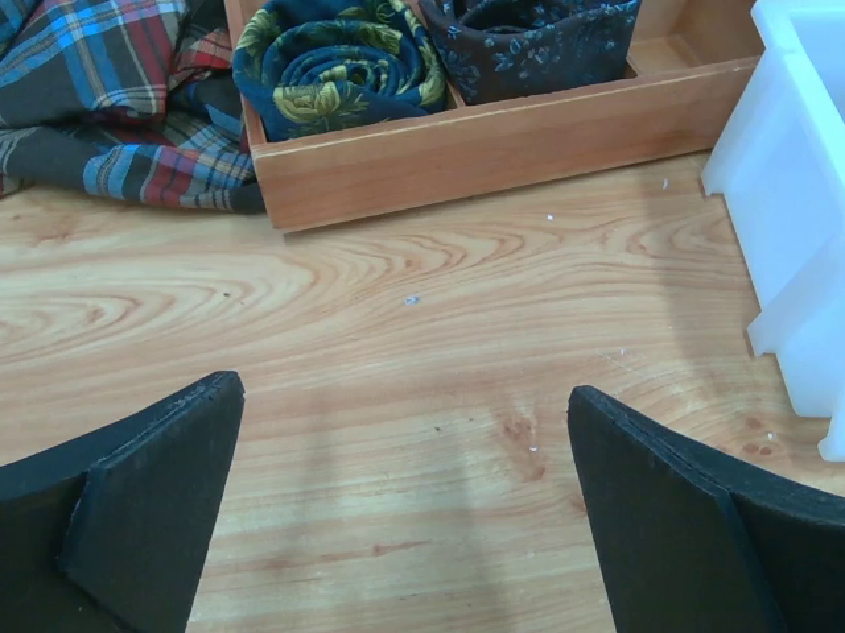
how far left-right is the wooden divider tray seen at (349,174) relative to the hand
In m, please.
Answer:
Left: 0.027 metres.
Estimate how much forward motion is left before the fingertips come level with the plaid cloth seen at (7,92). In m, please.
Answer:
0.193 metres.
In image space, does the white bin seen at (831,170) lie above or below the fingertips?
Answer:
Above.
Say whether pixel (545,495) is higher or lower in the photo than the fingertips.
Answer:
Lower.
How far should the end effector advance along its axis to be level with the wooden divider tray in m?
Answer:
0.124 metres.
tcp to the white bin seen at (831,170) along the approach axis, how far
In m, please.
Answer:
0.080 metres.
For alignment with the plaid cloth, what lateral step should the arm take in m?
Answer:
Left: 0.210 metres.
